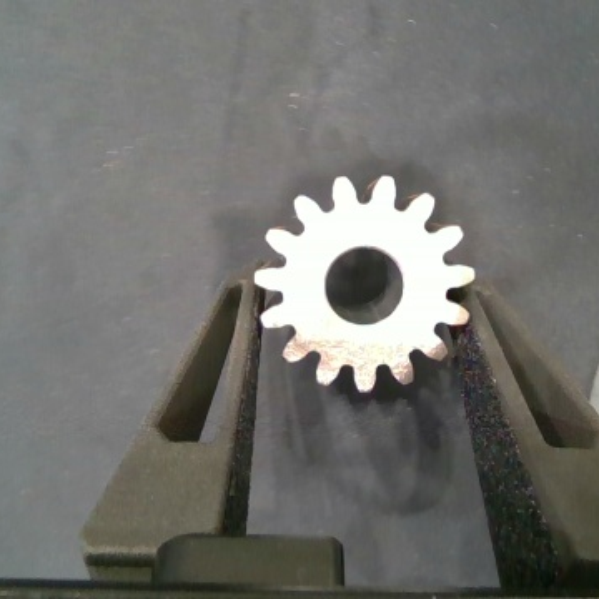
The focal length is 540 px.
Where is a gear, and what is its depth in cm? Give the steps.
Pixel: (378, 227)
Edge pixels: (317, 350), (425, 194)
Apparent size = sqrt((425 - 317)^2 + (350 - 194)^2) = 190 px
Actual size ≈ 3.9 cm
Depth = focal length * actual size / apparent size = 540 * 3.9 / 190 = 11.1 cm
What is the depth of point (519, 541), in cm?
7.8
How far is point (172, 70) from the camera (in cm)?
14.2
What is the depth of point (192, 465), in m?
0.073
